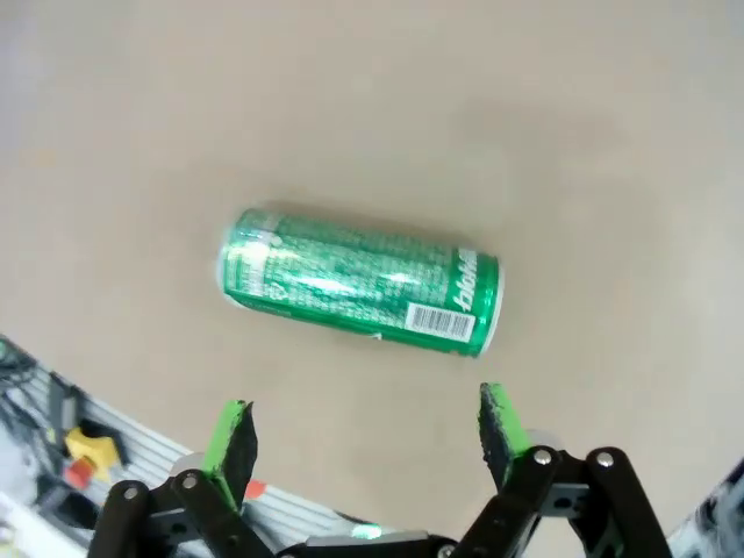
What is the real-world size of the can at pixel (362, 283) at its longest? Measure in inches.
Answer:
around 5.2 in
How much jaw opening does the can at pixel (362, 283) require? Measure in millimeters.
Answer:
Something like 50 mm.
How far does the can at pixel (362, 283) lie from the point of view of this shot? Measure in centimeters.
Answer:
Maybe 18.4 cm.
